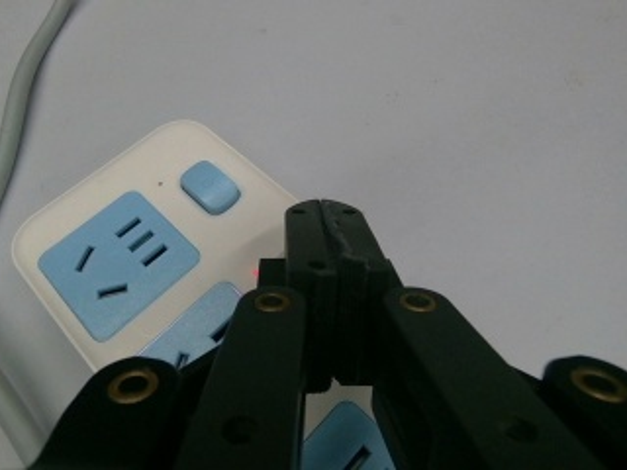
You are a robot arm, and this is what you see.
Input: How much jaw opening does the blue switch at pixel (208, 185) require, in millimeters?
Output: 12 mm
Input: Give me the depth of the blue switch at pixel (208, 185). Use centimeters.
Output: 12.5 cm
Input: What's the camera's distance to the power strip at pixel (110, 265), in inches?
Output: 4.6 in
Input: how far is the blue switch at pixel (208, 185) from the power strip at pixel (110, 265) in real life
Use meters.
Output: 0.035 m
